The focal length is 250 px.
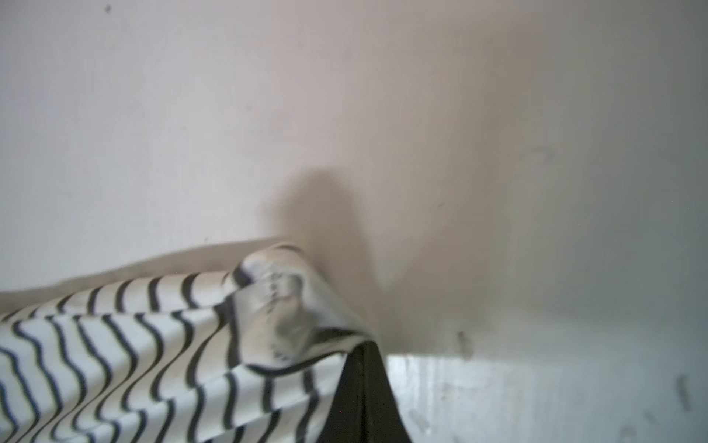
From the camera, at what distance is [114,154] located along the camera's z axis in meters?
0.104

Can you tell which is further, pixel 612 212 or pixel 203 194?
pixel 203 194

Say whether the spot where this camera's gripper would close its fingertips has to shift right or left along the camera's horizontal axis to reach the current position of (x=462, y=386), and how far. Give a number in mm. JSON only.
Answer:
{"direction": "right", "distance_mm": 40}

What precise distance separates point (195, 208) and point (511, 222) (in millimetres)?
121

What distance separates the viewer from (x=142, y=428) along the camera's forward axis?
0.113 meters

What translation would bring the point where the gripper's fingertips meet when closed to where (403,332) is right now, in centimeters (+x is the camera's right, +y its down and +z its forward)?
(1.7, -0.8, 0.2)

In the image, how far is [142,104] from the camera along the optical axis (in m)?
0.098

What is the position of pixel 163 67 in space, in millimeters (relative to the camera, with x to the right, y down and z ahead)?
(-76, -53, 95)

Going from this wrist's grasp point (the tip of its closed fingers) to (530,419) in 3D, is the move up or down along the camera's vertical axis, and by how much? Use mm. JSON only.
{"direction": "down", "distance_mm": 22}

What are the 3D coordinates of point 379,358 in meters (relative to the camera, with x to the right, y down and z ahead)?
(0.006, 0.044, 0.082)

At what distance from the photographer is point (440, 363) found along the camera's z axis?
9.6cm

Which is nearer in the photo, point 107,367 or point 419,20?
point 419,20

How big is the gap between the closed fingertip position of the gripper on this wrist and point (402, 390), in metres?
0.025

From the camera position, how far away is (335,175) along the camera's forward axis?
91mm

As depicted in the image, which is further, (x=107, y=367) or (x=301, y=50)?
(x=107, y=367)

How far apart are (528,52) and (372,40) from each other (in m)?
0.048

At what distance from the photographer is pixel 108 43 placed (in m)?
0.097

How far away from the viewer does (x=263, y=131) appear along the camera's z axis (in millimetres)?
92

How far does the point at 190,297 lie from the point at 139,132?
2.61 inches

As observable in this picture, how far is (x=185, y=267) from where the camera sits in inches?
4.24

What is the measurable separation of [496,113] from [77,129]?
167 millimetres

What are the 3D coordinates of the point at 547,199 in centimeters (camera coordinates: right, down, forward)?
(6.0, -0.5, 8.1)

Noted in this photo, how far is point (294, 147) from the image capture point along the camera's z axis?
0.299 feet

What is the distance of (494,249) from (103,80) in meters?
0.163

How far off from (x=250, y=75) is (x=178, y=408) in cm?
13.4
